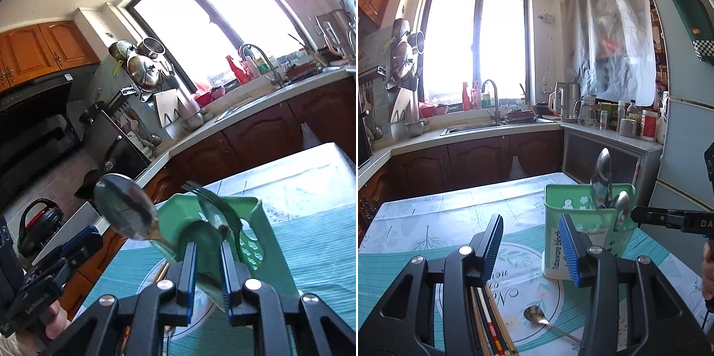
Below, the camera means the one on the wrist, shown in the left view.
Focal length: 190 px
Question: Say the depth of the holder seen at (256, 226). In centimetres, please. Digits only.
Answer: 11

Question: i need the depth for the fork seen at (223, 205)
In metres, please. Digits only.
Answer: 0.13

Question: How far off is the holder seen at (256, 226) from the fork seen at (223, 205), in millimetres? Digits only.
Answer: 29

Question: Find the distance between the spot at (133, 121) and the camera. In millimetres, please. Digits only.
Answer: 1294

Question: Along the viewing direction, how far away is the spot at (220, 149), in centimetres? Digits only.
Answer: 98

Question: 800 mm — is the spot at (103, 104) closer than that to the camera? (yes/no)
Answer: No

